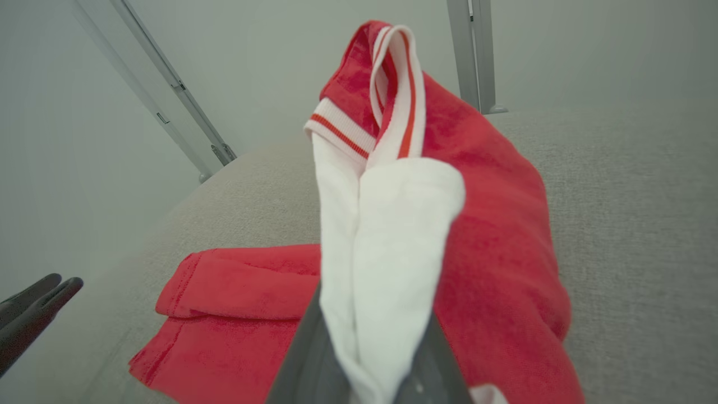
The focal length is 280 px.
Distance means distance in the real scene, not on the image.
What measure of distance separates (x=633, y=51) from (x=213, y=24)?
0.98 m

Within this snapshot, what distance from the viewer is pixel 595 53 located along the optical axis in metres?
0.47

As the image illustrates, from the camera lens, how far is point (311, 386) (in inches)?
2.10

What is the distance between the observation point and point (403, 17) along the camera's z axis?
571 millimetres

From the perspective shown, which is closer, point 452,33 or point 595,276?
point 595,276

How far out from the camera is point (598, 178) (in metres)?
0.20

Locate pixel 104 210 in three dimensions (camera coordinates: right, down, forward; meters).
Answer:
(-0.665, 0.026, 0.706)

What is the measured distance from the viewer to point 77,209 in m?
0.66

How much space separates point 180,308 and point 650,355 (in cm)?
29.1

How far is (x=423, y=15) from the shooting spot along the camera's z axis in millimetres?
554

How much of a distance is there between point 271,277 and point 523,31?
0.59 m

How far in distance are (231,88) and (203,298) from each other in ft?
3.00

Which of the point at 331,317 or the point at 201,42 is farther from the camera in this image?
the point at 201,42

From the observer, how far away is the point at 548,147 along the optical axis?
0.795 ft

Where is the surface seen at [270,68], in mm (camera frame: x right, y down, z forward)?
(-260, -390, 811)

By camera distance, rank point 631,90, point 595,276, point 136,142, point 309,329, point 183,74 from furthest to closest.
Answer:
1. point 183,74
2. point 136,142
3. point 631,90
4. point 595,276
5. point 309,329

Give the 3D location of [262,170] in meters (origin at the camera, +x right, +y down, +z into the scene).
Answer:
(-0.151, -0.047, 0.434)

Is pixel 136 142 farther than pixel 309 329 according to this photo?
Yes

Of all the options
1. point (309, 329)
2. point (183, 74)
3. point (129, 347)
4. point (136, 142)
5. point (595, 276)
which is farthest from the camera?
point (183, 74)

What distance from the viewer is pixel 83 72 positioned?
0.65 meters

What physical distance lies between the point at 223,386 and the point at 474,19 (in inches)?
25.75

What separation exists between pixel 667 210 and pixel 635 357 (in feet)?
0.33

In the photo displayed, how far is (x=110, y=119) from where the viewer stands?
2.321 feet
